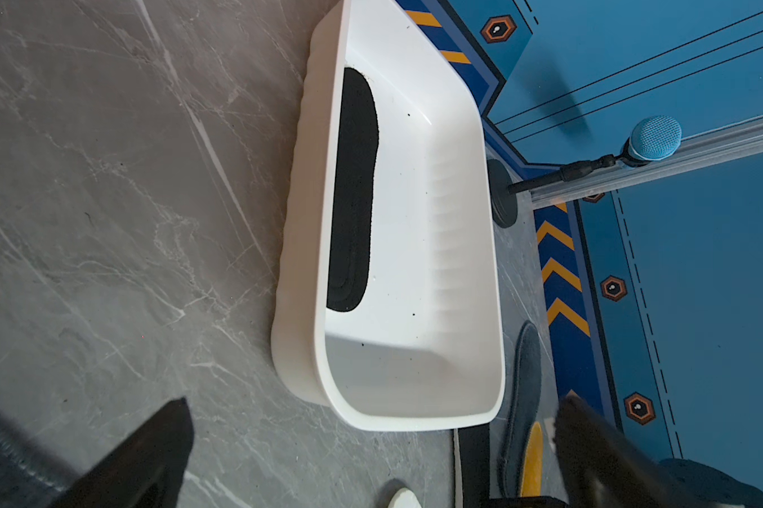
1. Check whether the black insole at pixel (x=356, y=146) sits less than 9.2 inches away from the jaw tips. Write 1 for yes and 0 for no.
0
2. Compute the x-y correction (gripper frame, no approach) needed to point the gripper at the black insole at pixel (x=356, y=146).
0.8 inches to the left; 1.2 inches down
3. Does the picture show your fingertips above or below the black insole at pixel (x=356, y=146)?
below
